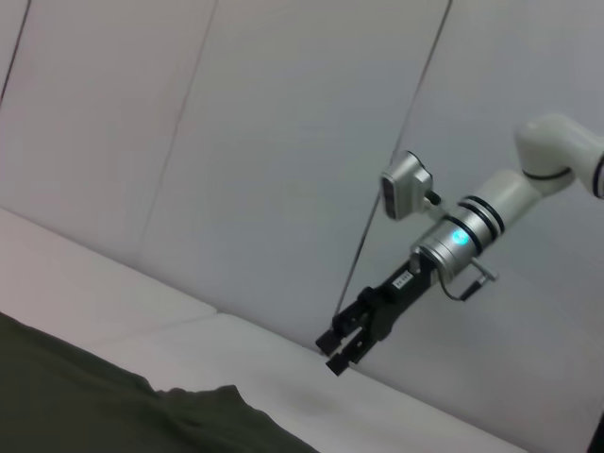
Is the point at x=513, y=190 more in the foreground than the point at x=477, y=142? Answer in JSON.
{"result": true}
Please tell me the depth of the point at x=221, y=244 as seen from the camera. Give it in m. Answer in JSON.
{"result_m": 0.944}
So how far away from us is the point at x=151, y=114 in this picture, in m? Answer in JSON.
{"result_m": 0.988}
